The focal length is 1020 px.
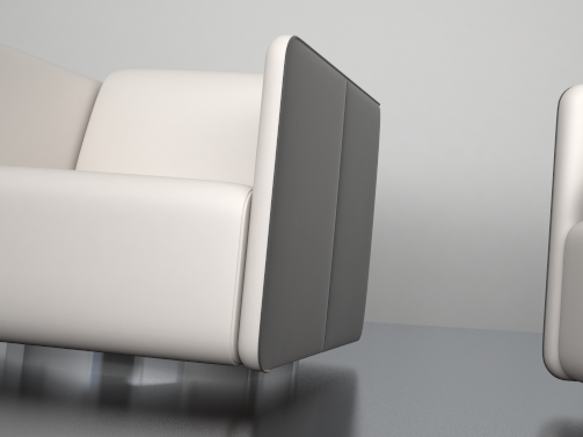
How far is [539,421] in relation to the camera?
182 cm

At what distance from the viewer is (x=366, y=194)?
2523 mm

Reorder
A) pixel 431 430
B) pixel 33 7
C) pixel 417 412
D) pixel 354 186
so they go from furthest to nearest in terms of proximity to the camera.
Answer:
pixel 33 7, pixel 354 186, pixel 417 412, pixel 431 430

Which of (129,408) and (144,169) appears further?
(144,169)

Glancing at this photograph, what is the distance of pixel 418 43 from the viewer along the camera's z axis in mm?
4101

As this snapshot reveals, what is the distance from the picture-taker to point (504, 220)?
415cm

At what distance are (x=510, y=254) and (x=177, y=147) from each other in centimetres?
205

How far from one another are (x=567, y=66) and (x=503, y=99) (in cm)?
32

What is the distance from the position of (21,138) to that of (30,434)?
1.05 metres

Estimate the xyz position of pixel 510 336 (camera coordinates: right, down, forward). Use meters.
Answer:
(0.82, 0.44, 3.82)

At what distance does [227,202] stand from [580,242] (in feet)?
2.23

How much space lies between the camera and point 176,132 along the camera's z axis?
8.23 ft

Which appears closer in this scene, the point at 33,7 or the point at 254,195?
the point at 254,195

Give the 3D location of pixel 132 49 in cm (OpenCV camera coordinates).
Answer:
(-60, -65, 394)

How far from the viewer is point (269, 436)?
151 centimetres

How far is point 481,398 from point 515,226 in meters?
2.18

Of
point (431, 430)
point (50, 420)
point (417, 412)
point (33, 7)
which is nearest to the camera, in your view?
point (50, 420)

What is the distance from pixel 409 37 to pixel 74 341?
253 cm

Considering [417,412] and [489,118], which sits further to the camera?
[489,118]

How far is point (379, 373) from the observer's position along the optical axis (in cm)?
236

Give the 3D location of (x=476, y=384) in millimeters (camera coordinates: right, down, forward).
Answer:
(416, 370, 2292)

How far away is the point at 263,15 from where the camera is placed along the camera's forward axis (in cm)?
401

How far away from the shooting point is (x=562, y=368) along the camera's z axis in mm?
2003
